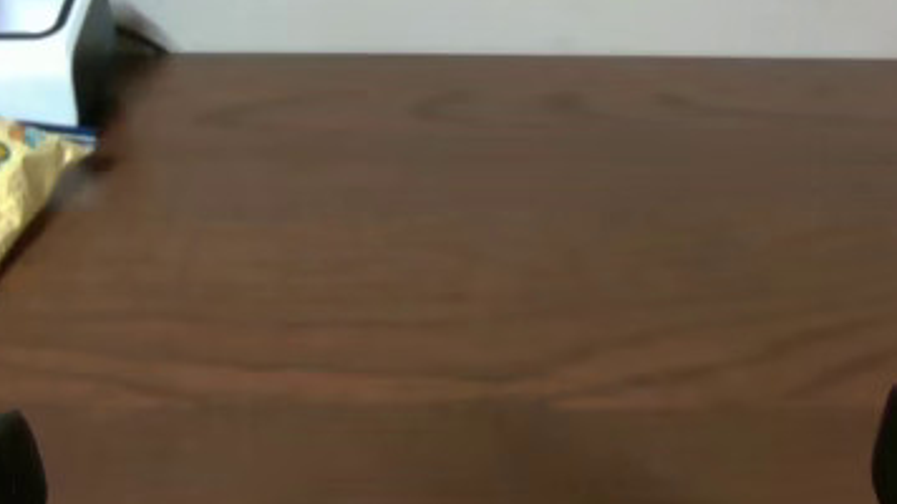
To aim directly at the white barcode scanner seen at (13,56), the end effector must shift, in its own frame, down.
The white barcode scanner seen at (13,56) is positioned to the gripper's left.
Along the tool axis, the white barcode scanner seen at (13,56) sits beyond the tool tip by 360 mm.
